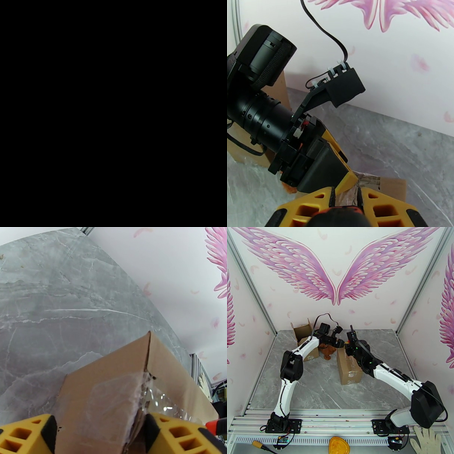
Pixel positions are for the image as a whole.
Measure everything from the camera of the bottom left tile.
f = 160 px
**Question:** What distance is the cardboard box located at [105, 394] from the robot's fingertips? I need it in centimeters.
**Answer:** Close to 3.3 cm.

